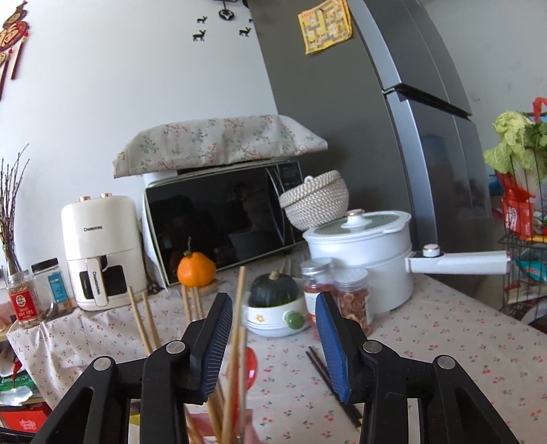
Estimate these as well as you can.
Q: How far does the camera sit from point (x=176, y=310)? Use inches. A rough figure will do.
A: 24 inches.
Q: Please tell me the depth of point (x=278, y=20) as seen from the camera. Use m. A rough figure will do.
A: 0.86 metres.
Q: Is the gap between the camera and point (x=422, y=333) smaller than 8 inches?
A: No.
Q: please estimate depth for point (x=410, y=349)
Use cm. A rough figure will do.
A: 33 centimetres.
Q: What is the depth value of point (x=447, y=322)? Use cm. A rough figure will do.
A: 35 centimetres.
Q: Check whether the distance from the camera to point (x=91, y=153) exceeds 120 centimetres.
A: No.
